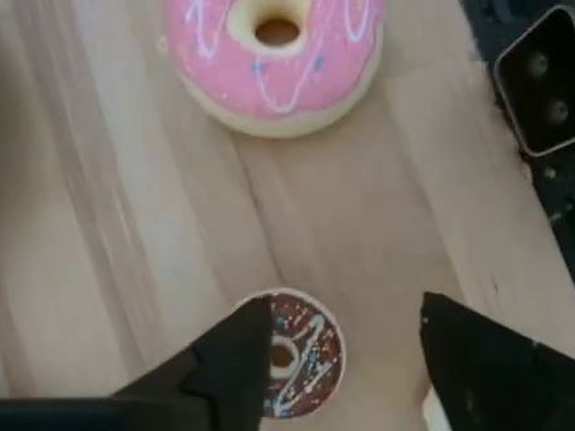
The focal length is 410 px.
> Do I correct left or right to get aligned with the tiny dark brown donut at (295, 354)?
From what I can see, left.
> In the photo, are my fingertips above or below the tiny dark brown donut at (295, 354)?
The fingertips appear above the tiny dark brown donut at (295, 354) in the photo.
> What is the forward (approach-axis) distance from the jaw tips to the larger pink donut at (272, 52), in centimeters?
6.8 cm or so.
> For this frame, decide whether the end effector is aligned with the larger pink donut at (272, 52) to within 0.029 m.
No.
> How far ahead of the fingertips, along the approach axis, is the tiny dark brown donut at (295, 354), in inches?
Estimated 1.2 in.
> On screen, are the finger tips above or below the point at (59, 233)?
The finger tips appear below the point at (59, 233) in the photo.
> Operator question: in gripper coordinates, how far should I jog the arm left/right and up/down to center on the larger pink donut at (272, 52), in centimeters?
You'd move 2.2 cm left and 6.6 cm up.
